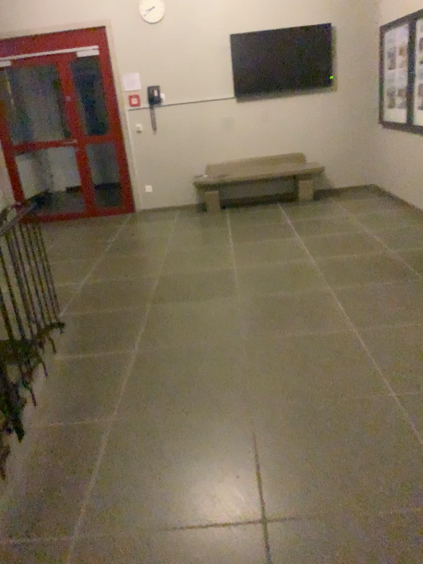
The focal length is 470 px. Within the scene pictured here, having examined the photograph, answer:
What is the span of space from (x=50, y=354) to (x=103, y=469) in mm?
1181

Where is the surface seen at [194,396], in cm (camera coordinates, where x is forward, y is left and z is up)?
(244, 9, -62)

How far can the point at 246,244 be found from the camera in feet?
15.6

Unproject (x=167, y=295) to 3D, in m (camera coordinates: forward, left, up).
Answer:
(3.77, 0.34, -0.15)

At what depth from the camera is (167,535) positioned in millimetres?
1671

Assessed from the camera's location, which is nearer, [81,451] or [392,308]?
[81,451]

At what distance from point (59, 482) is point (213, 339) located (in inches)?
51.5

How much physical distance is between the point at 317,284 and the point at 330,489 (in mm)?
2034

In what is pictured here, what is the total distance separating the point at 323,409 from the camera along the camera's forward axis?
222cm

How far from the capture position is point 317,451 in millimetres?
1978

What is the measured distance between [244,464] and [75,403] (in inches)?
39.9

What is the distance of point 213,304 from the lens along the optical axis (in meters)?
3.51

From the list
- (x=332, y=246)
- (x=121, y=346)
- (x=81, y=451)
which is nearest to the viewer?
(x=81, y=451)

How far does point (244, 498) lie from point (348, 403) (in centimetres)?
74

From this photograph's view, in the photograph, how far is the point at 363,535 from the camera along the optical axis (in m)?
1.59

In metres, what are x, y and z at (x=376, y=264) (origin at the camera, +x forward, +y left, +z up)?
(3.89, -1.36, 0.09)

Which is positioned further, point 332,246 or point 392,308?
point 332,246

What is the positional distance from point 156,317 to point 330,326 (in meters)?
1.21

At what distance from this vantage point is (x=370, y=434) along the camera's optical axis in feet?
6.70

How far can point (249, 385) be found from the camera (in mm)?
2486

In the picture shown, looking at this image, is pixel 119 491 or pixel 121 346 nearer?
pixel 119 491

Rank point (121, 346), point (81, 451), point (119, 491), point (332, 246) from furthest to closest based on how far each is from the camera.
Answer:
point (332, 246) > point (121, 346) > point (81, 451) > point (119, 491)

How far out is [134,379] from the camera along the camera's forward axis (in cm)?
266
